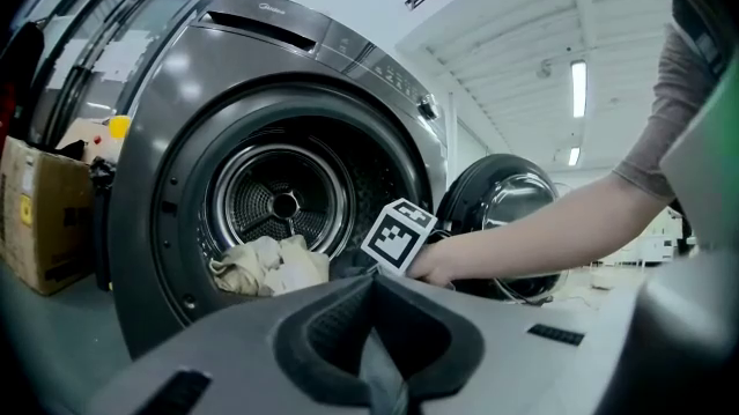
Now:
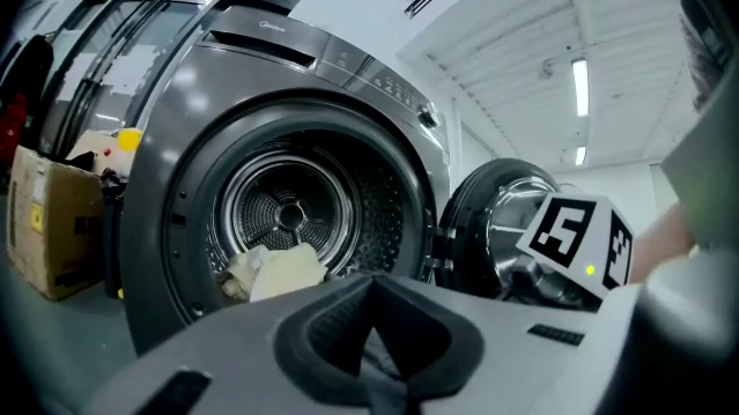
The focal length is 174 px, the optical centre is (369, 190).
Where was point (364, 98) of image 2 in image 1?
[364, 86]
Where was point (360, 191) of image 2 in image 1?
[355, 182]
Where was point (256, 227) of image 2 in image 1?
[248, 217]
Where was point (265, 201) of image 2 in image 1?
[258, 190]
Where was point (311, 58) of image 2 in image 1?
[311, 42]
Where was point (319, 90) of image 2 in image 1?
[318, 75]
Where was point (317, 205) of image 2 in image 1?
[311, 195]
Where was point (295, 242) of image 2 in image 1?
[288, 233]
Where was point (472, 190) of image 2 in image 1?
[469, 184]
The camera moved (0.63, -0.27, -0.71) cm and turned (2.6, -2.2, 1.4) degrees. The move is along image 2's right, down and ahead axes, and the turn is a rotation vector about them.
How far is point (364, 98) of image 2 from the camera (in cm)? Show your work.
Same point in image 1: (364, 86)
Lens distortion: too large to triangulate
Depth by eye ≈ 28.3 cm
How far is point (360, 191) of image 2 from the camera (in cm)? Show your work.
Same point in image 1: (355, 182)
Lens distortion: small
With the camera's turn undone = (355, 182) rotated by (-2.6, 2.2, -1.4) degrees = (362, 190)
Shift in x = 362 − 360 = 2 px, too small to triangulate
Depth by eye ≈ 75.0 cm
